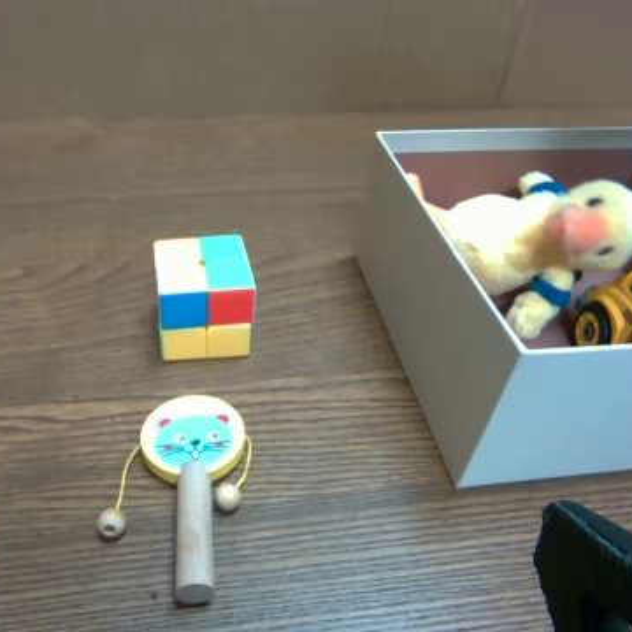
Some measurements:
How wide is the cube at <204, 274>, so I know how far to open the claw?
My estimate is 4.9cm.
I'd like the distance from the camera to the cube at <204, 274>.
Estimated at 29.8cm.
